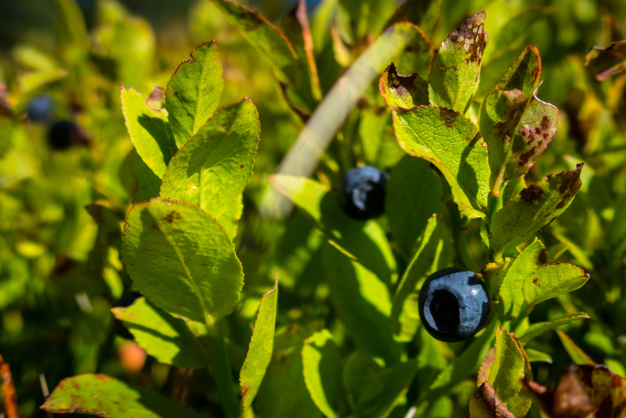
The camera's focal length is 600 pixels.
The curled leaf seen at (x=458, y=65) and the green leaf seen at (x=517, y=121) sit about 0.9 cm from each other.
Along the camera's viewing axis, the blueberry seen at (x=453, y=304) is 6.6 cm out.
The green leaf seen at (x=517, y=121) sits 6.3 cm from the camera.
The camera is separated from the sunlit leaf seen at (x=216, y=164) by 6.9 cm.
Of the curled leaf seen at (x=458, y=65) and the spot at pixel (x=383, y=135), the camera is closer to the curled leaf seen at (x=458, y=65).
In the real scene, the sunlit leaf seen at (x=216, y=164) and the blueberry seen at (x=453, y=304) are separated by 3.1 cm, point to point.
From where the picture was taken, the spot at pixel (x=185, y=265) is about 6.7 cm away.
Relative to the camera, the spot at pixel (x=404, y=233) sits at a depth of 8.1 cm.
